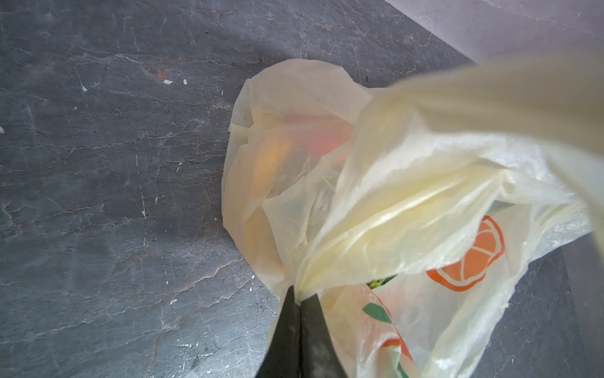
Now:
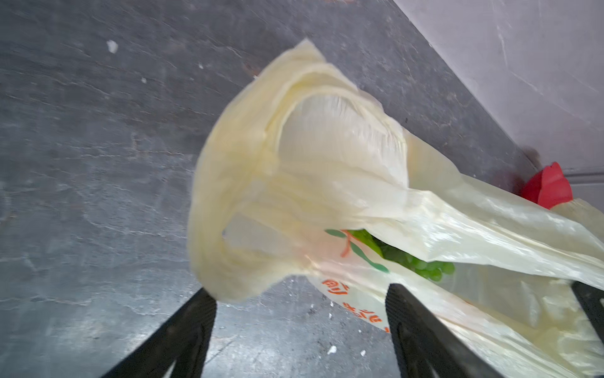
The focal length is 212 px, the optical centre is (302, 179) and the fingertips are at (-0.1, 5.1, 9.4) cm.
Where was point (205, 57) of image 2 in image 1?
[87, 76]
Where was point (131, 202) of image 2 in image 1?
[28, 295]
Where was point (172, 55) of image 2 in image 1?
[37, 85]
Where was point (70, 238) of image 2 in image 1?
out of view
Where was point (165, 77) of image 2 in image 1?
[34, 116]
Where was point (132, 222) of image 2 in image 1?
[36, 321]
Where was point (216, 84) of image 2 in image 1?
[114, 105]
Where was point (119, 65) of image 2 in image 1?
out of view
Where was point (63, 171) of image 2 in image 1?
out of view
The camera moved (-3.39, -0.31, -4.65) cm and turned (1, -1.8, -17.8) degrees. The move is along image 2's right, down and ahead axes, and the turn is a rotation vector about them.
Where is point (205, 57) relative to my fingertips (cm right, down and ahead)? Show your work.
Match in image 1: (87, 76)
Lens distortion: small
Without the rotation = (87, 76) rotated by (-1, 1.8, 17.8) degrees = (141, 26)
Disparity in x = 141 - 205 = -64 px
Pixels from centre = 141 - 302 = -161 px
Depth = (focal length * move right - pixels from centre * move ahead) / disparity = (212 * (-3.39) - (-161) * (-4.65)) / (-64) = (-718.68 - 748.65) / (-64) = -1467.33 / (-64) = 22.9 cm
Right of the camera: about -10.5 cm
Down from the camera: about -12.3 cm
From the fingertips = (right, down, depth) - fingertips = (-10.5, -12.3, 22.9) - (-0.1, 5.1, 9.4) = (-10.4, -17.4, 13.5) cm
Between the fingers? no
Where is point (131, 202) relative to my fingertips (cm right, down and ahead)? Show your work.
Match in image 1: (28, 295)
Lens distortion: small
Without the rotation = (28, 295) rotated by (-1, 1.8, 17.8) degrees = (22, 209)
Disparity in x = 22 - 131 = -109 px
Pixels from centre = 22 - 302 = -280 px
Depth = (focal length * move right - pixels from centre * move ahead) / disparity = (212 * (-3.39) - (-280) * (-4.65)) / (-109) = (-718.68 - 1302) / (-109) = -2020.68 / (-109) = 18.5 cm
Right of the camera: about -14.9 cm
Down from the camera: about 1.8 cm
From the fingertips = (right, down, depth) - fingertips = (-14.9, 1.8, 18.5) - (-0.1, 5.1, 9.4) = (-14.8, -3.3, 9.1) cm
Between the fingers? no
